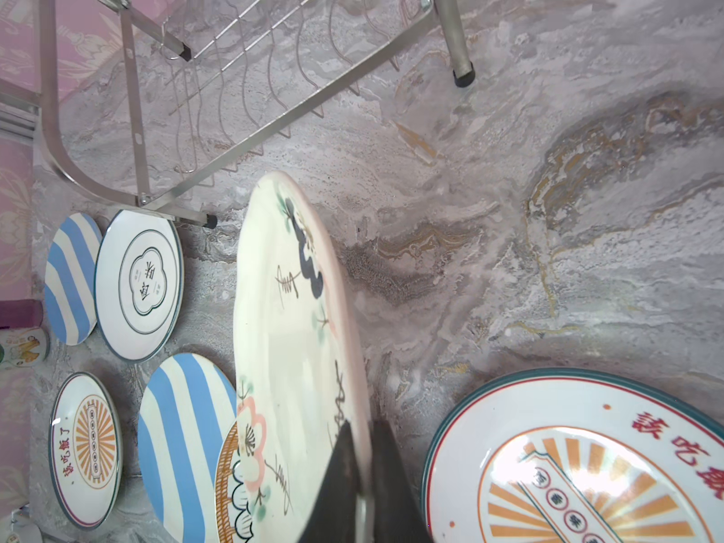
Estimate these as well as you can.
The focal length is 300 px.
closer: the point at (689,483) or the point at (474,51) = the point at (689,483)
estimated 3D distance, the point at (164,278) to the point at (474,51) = 0.430 m
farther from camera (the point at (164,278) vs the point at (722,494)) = the point at (164,278)
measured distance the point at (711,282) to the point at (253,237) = 0.285 m
